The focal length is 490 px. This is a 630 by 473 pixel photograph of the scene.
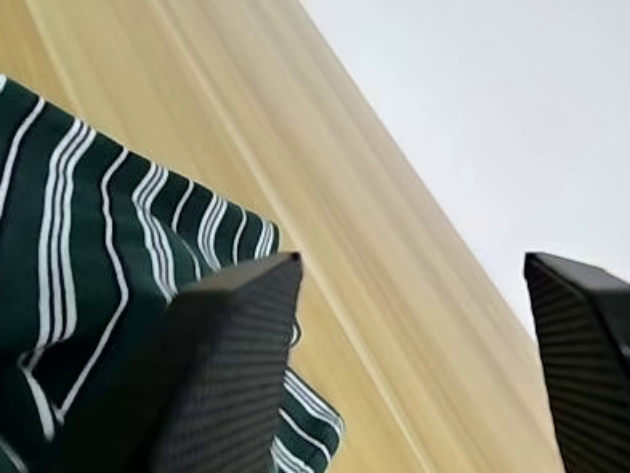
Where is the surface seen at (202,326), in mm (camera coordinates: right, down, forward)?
(-15, 12, 69)

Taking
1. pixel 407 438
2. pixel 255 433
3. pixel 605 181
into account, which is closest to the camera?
pixel 255 433

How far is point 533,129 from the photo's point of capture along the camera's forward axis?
565mm

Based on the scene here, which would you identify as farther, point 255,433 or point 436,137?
point 436,137

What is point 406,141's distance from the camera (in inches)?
24.72

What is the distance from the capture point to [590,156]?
543 mm

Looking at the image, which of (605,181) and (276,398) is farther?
(605,181)

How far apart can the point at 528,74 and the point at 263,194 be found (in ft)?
1.285

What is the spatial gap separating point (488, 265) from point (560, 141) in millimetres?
174

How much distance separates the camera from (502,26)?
1.847 feet

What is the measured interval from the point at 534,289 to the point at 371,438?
0.764 feet

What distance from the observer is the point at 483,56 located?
22.69 inches

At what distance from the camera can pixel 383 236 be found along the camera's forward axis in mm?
490

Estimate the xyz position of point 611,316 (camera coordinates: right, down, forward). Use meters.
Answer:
(0.041, 0.011, 0.065)

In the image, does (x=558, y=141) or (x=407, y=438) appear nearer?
(x=407, y=438)

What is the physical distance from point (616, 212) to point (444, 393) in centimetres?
32.7

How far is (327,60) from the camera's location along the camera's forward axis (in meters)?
0.667

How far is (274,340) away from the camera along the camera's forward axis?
90 mm

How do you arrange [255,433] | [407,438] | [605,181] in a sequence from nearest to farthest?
[255,433]
[407,438]
[605,181]

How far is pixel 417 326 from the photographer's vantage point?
42.3 cm

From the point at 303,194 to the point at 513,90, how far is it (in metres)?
0.333

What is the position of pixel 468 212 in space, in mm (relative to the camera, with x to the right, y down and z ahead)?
(197, -31, 607)

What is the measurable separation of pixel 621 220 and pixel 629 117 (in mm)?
118
